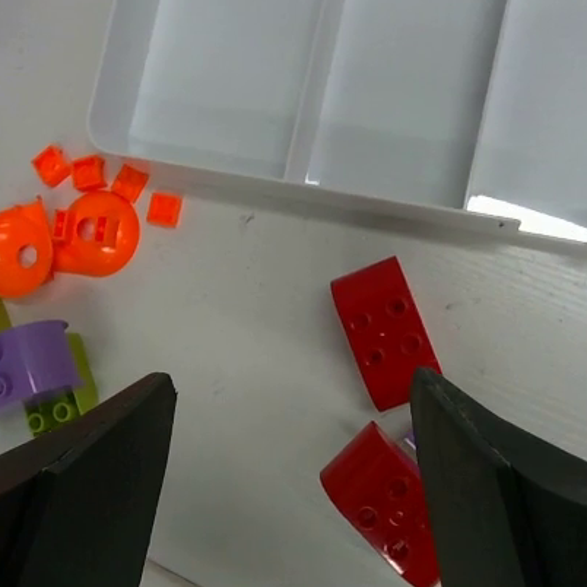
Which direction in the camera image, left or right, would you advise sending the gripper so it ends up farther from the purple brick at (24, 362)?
Right.
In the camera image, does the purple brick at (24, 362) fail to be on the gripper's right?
Yes.
